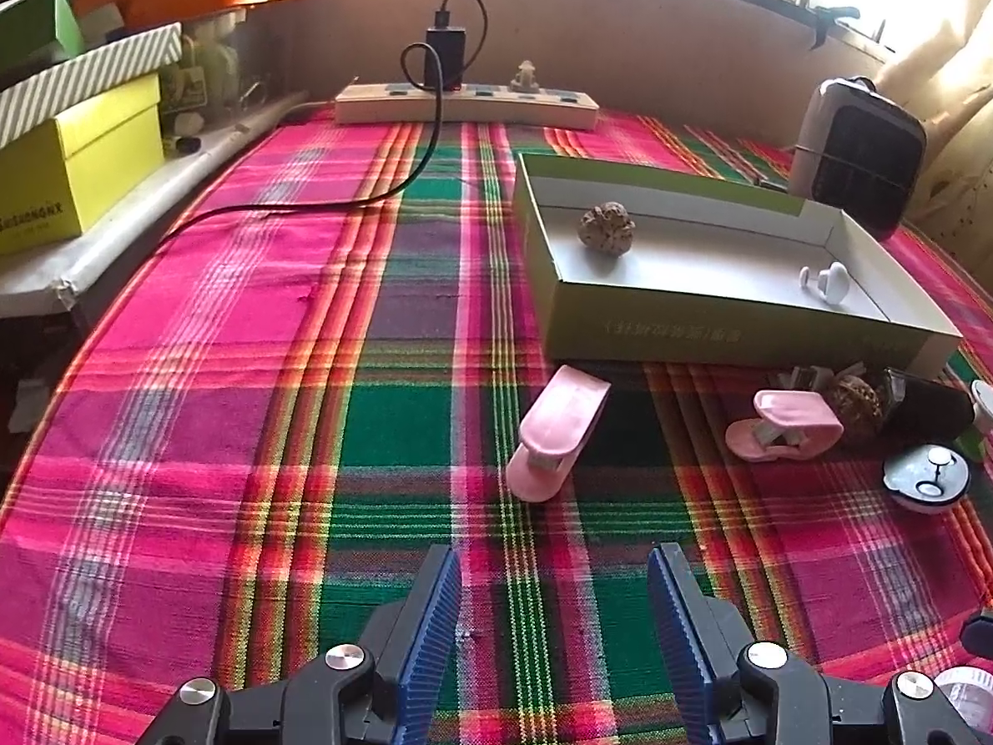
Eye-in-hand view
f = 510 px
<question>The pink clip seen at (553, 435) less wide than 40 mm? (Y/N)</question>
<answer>Y.</answer>
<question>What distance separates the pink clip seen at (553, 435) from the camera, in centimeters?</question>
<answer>14.4 cm.</answer>
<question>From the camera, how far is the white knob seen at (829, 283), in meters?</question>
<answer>0.261 m.</answer>
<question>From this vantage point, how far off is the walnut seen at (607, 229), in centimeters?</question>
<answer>24.1 cm.</answer>
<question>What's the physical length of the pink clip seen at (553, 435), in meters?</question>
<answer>0.046 m.</answer>
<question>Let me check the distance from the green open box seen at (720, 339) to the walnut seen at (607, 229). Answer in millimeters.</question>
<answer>85 mm.</answer>
